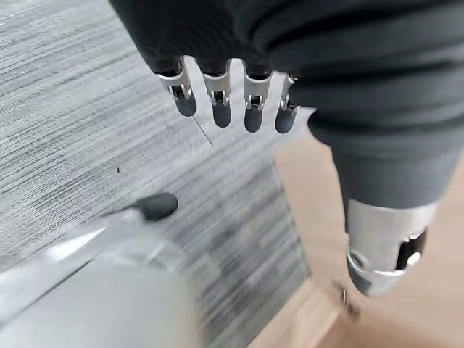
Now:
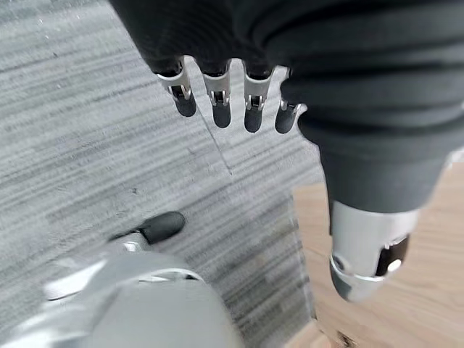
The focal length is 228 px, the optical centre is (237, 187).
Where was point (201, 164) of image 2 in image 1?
[181, 138]
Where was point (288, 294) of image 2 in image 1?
[283, 255]
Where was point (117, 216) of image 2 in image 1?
[105, 196]
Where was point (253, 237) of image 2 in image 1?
[243, 205]
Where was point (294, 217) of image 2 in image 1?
[280, 180]
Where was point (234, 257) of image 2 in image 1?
[226, 225]
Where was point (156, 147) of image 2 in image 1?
[133, 125]
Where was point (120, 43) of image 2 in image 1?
[81, 21]
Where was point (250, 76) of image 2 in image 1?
on the gripper
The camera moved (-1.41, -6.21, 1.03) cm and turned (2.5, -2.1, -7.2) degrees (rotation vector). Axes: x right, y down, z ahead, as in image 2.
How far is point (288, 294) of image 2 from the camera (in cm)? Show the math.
Same point in image 1: (283, 255)
Lens distortion: small
With the camera's turn undone = (283, 255) rotated by (-2.5, 2.1, 7.2) degrees = (283, 272)
Parallax in y = 272 - 294 = -22 px
Pixels from centre = 272 - 187 = 85 px
Depth = (focal length · move down - pixels from centre · move ahead) / parallax = (228 · (-6.21) - 85 · 1.03) / (-22) = (-1415.88 - 87.55) / (-22) = -1503.43 / (-22) = 68.3 cm
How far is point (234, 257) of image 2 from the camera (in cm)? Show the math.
Same point in image 1: (226, 225)
Lens distortion: small
With the camera's turn undone = (226, 225) rotated by (-2.5, 2.1, 7.2) degrees = (229, 234)
Parallax in y = 234 - 257 = -23 px
Pixels from centre = 234 - 187 = 47 px
Depth = (focal length · move down - pixels from centre · move ahead) / parallax = (228 · (-6.21) - 47 · 1.03) / (-23) = (-1415.88 - 48.41) / (-23) = -1464.29 / (-23) = 63.7 cm
